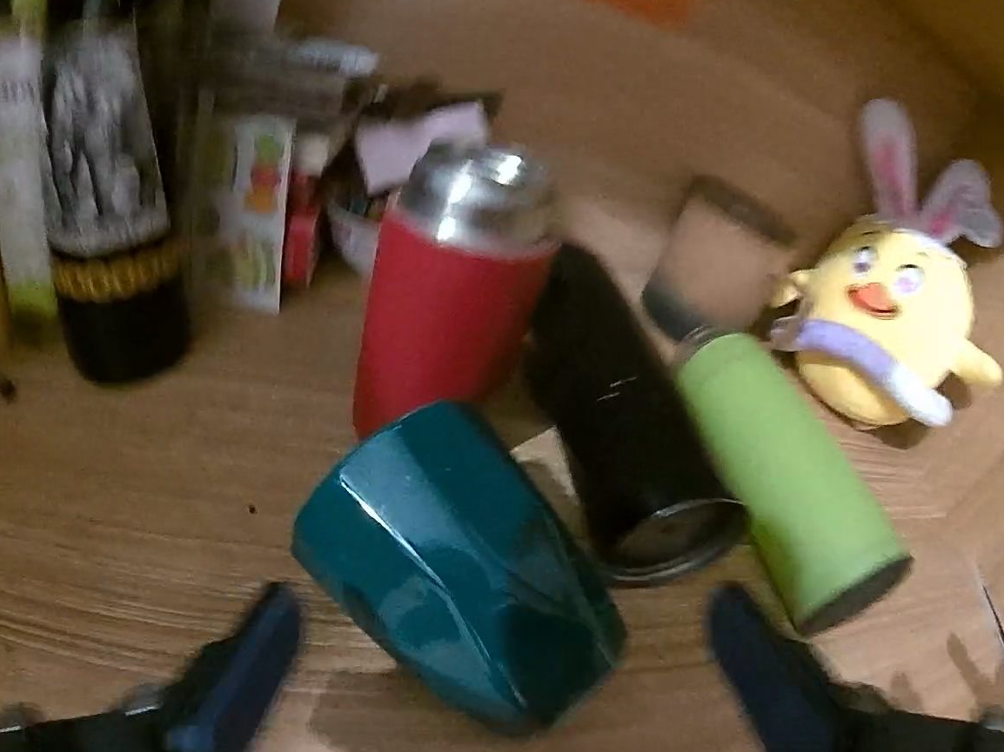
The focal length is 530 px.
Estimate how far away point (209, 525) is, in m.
0.177
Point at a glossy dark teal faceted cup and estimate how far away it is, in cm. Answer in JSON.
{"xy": [431, 540], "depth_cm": 13.1}
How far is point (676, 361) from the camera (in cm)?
30.8
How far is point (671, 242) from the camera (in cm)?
36.1
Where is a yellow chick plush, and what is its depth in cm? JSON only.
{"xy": [876, 332], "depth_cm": 32.7}
